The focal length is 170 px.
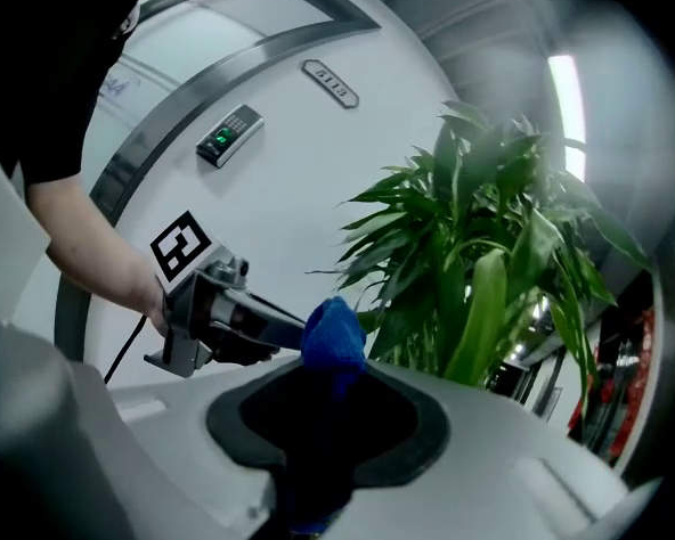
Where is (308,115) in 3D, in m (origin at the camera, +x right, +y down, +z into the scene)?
(-0.091, -0.501, 0.446)

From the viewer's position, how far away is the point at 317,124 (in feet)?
1.529

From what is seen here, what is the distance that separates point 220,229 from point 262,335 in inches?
14.40

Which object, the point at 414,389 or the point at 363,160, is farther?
the point at 363,160

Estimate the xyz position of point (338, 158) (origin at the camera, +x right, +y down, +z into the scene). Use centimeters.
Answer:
(0.3, -37.2, 52.0)

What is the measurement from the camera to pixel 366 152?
0.575m

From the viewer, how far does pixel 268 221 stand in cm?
44.1

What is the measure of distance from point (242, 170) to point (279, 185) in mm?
110

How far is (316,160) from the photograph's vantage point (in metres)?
0.484

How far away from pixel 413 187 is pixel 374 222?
0.227m

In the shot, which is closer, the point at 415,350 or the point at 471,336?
the point at 471,336

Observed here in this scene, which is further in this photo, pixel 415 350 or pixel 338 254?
pixel 338 254

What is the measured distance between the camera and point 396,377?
7.4 centimetres

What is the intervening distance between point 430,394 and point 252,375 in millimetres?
80

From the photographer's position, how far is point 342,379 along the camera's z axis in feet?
0.252

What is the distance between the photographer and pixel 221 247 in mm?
141

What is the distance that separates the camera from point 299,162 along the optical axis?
45.9 cm

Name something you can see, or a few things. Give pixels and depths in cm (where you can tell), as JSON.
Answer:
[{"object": "wall panel", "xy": [230, 135], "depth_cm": 32.7}, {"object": "small plate", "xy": [330, 84]}, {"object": "white wall", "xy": [310, 189], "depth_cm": 49.0}]
